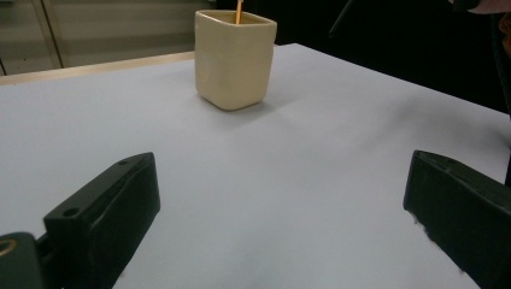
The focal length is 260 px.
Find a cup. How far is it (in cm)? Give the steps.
Pixel: (233, 45)
Edge pixels: (236, 24), (236, 108)
Apparent span = 108 - 24 = 84 px
Actual span ≈ 10.3 cm
Depth = focal length × actual span / apparent span = 260 × 10.3 / 84 = 31.9 cm
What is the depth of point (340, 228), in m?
0.211
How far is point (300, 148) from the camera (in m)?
0.299
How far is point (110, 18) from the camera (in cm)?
132.6
